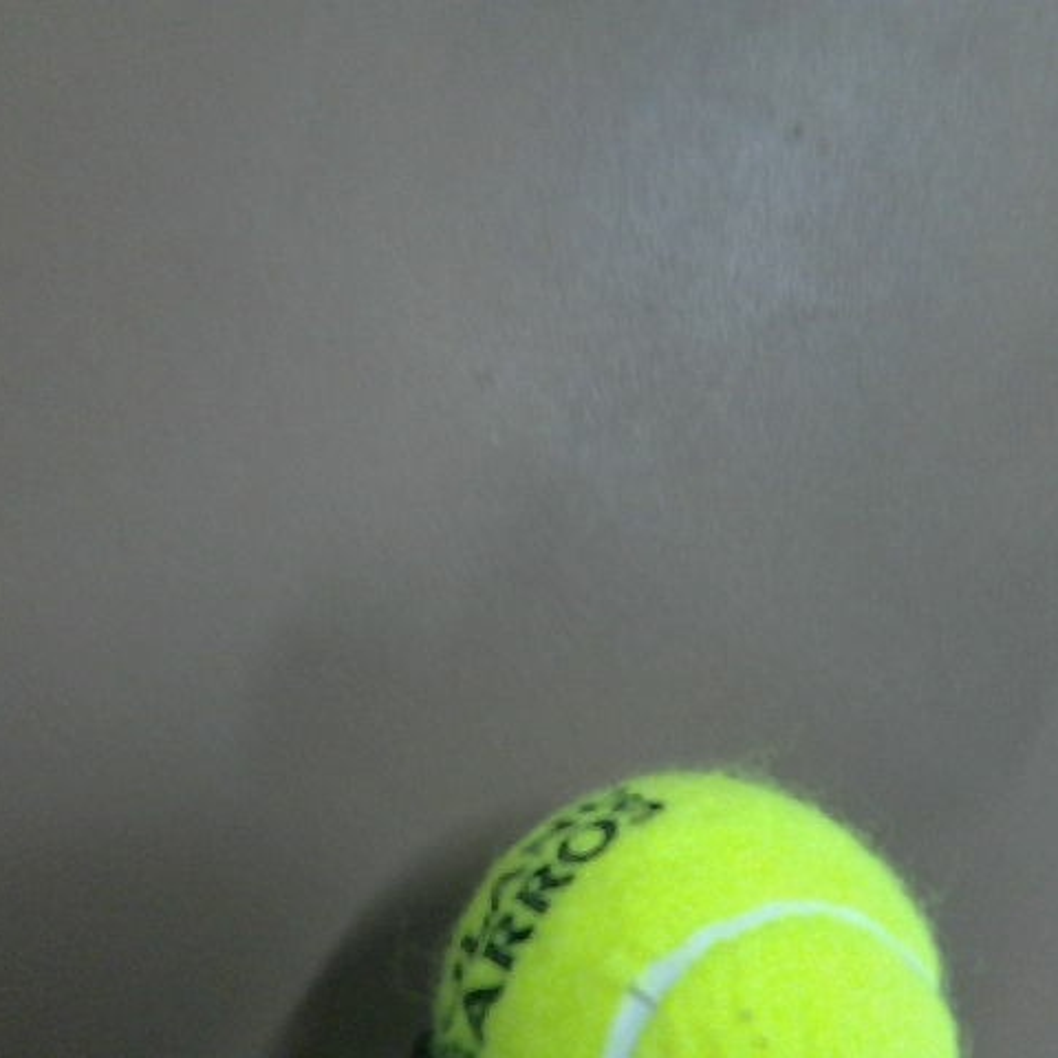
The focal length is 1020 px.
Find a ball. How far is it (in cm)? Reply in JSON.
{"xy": [686, 915], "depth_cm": 12.5}
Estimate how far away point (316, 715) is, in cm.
17.6
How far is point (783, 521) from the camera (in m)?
0.19
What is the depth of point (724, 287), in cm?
19.4
